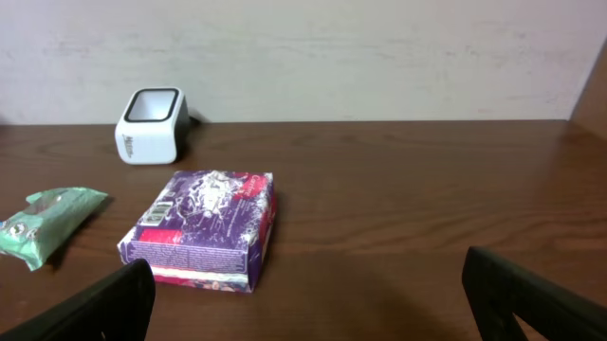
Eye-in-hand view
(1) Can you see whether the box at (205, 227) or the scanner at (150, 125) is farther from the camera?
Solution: Between the scanner at (150, 125) and the box at (205, 227), the one that lies farther from the camera is the scanner.
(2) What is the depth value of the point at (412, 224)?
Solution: Measured from the camera, the point at (412, 224) is 353 mm away.
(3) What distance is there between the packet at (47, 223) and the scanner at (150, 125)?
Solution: Straight-line distance, the packet at (47, 223) to the scanner at (150, 125): 189 mm.
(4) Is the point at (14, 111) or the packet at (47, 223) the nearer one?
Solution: Of the point at (14, 111) and the packet at (47, 223), the shallower in depth is the packet at (47, 223).
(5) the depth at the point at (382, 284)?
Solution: In this image, the depth of the point at (382, 284) is roughly 282 mm.
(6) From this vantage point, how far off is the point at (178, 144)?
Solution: The point at (178, 144) has a depth from the camera of 477 mm.
